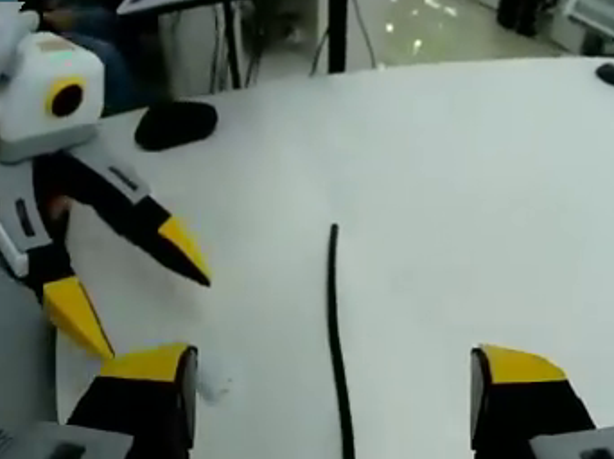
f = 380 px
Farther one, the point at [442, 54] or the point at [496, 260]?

point at [442, 54]

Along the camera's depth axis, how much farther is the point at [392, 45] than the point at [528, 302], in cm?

219.4

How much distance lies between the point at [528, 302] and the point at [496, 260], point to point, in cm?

4.8

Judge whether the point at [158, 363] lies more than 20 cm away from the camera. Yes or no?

No

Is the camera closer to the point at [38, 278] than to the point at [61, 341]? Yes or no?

Yes

